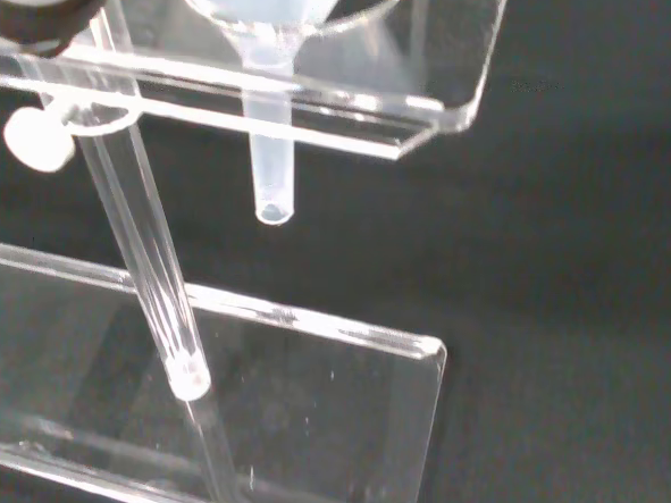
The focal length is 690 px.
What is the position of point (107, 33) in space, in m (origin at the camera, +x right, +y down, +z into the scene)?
(-0.042, -0.041, 0.131)

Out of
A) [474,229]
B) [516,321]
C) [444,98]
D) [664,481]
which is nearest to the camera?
[444,98]

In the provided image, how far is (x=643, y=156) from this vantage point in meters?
0.39

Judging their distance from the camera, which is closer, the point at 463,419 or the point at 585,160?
the point at 463,419

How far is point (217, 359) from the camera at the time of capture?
298 millimetres

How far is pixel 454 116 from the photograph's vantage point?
113mm

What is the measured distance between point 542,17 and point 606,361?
284 mm

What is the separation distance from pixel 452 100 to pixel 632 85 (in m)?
0.36

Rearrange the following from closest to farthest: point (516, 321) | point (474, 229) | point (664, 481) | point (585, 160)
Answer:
point (664, 481)
point (516, 321)
point (474, 229)
point (585, 160)

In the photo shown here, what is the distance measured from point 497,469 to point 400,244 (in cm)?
12.2

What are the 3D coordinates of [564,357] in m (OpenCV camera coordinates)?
(0.099, 0.046, 0.298)

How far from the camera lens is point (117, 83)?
128mm

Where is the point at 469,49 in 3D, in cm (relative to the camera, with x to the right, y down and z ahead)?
(2.4, -3.6, 12.4)

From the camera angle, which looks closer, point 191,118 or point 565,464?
point 191,118

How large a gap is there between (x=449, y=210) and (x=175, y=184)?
0.15 m

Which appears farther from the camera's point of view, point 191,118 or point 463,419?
point 463,419

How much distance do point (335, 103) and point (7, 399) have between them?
233 millimetres

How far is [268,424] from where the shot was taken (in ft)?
0.91

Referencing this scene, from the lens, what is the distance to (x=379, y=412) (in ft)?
0.92

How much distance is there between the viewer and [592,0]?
50.0 centimetres

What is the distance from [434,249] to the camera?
342 millimetres

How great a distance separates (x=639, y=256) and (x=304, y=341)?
0.553 feet

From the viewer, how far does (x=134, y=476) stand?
0.27m
